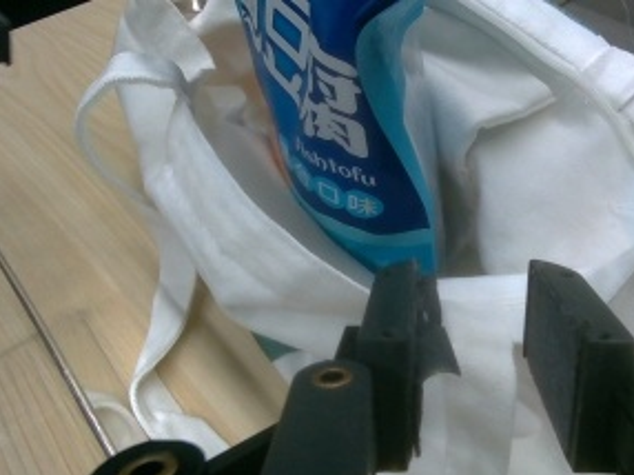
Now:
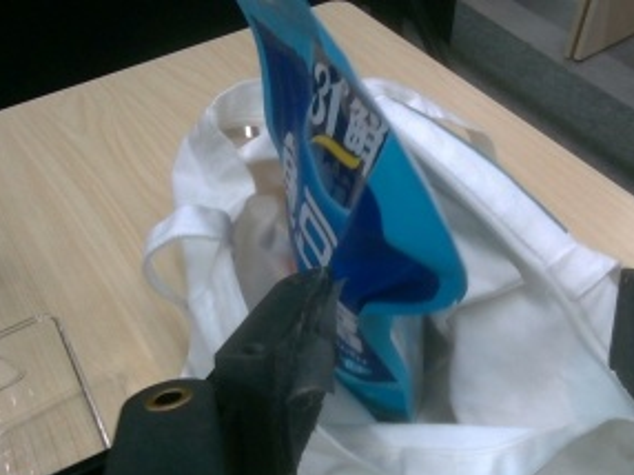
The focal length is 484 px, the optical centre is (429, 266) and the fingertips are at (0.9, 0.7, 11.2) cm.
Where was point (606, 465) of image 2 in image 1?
out of view
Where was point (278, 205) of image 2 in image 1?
[246, 94]
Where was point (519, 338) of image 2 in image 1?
[558, 167]
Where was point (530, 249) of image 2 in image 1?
[557, 54]
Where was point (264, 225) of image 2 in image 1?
[232, 108]
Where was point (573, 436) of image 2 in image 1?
out of view
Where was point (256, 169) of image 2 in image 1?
[212, 46]
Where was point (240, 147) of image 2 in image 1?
[190, 19]
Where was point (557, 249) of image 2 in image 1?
[590, 52]
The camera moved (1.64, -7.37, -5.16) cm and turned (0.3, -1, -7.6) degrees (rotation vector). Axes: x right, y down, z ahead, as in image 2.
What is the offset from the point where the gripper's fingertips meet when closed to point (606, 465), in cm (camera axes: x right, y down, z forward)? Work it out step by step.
Same point in image 1: out of view, so can't triangulate
Estimated depth ≈ 23.4 cm
Right of the camera = (x - centre x) × depth / focal length = (606 - 429) × 23.4 / 484 = 8.6 cm
Down from the camera = (y - centre y) × depth / focal length = (465 - 266) × 23.4 / 484 = 9.6 cm
From the fingertips = (right, down, depth) - fingertips = (8.6, 9.6, 23.4) - (0.9, 0.7, 11.2) = (7.7, 8.9, 12.2) cm
Between the fingers? no
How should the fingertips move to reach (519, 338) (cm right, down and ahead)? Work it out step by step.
Same point in image 1: (558, 167)
Lens distortion: small
With the camera's turn undone = (558, 167) rotated by (-0.3, 1, 7.6) degrees = (579, 188)
Shift in y = 188 - 338 = -150 px
Pixels from centre = 188 - 266 = -78 px
Depth = (focal length × move down - pixels from centre × move ahead) / shift = (484 × (-7.37) - (-78) × (-5.16)) / (-150) = (-3567.08 - 402.48) / (-150) = -3969.56 / (-150) = 26.5 cm
Right of the camera = (x - centre x) × depth / focal length = (519 - 429) × 26.5 / 484 = 4.9 cm
Down from the camera = (y - centre y) × depth / focal length = (338 - 266) × 26.5 / 484 = 3.9 cm
From the fingertips = (right, down, depth) - fingertips = (4.9, 3.9, 26.5) - (0.9, 0.7, 11.2) = (4.0, 3.2, 15.3) cm
Between the fingers? no
